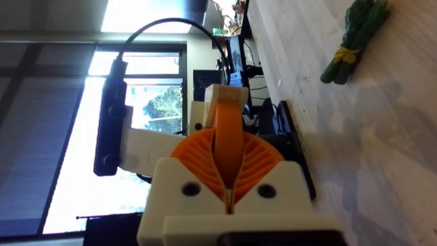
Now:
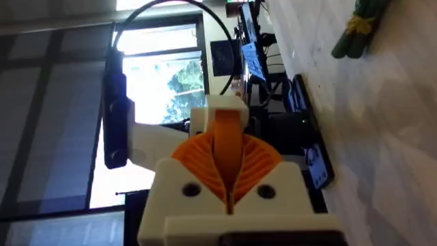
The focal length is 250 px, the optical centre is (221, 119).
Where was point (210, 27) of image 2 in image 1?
[194, 57]
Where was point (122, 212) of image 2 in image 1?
[80, 239]
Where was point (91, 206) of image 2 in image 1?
[44, 231]
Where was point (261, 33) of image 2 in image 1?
[246, 64]
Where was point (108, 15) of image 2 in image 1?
[91, 35]
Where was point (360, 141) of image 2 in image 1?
[342, 159]
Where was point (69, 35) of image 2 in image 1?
[47, 50]
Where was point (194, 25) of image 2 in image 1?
[177, 54]
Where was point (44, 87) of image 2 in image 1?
[11, 98]
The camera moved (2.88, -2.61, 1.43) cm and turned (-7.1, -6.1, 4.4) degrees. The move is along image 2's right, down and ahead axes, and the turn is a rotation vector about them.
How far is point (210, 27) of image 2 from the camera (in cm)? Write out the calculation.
Same point in image 1: (194, 57)
Lens distortion: small
Without the rotation = (194, 57) rotated by (7.1, 6.1, -4.4) degrees = (214, 25)
Disparity in x = 214 - 210 = 4 px, too small to triangulate
Depth ≈ 281.8 cm
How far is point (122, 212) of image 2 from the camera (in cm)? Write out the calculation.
Same point in image 1: (80, 239)
Lens distortion: small
Without the rotation = (80, 239) rotated by (7.1, 6.1, -4.4) degrees = (126, 206)
Disparity in y = 206 - 212 = -6 px, too small to triangulate
Depth ≈ 204.4 cm
